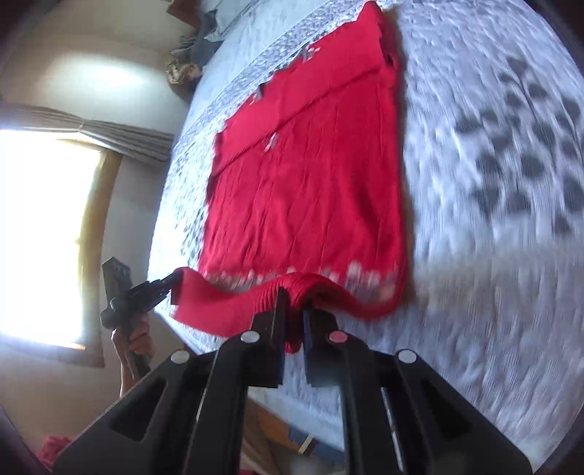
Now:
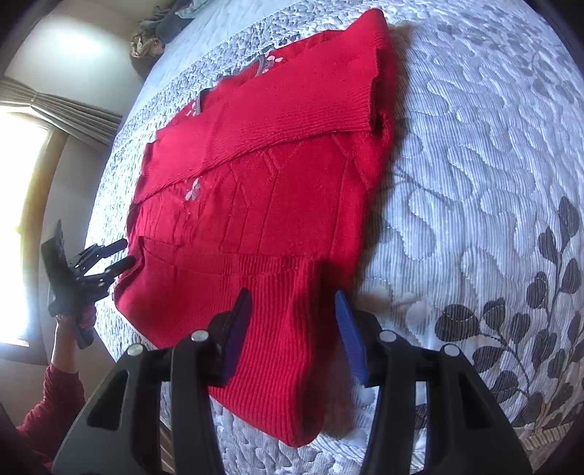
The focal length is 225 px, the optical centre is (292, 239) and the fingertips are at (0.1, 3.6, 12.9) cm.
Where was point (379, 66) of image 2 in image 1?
[382, 32]
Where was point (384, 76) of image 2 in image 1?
[386, 36]
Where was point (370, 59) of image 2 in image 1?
[376, 29]
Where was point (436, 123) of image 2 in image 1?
[421, 50]
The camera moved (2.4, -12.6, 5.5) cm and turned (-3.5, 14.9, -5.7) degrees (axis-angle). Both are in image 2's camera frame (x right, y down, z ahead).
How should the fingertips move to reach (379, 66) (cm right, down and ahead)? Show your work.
Same point in image 1: (382, 32)
Lens distortion: too large to triangulate
Depth ≈ 12.5 cm
Right of the camera ≈ 6.7 cm
Down from the camera ≈ -13.4 cm
From the fingertips = (right, down, depth) − fingertips = (6.7, -13.4, 12.5) − (0.1, 3.6, 12.9) = (6.6, -17.0, -0.4) cm
Between the fingers? no
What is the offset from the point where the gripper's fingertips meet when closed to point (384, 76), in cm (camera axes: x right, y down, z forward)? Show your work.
Same point in image 1: (386, 36)
Lens distortion: too large to triangulate
Depth ≈ 12.8 cm
Right of the camera ≈ 7.0 cm
Down from the camera ≈ -12.5 cm
From the fingertips = (right, down, depth) − fingertips = (7.0, -12.5, 12.8) − (0.1, 3.6, 12.9) = (6.9, -16.1, -0.1) cm
Between the fingers? no
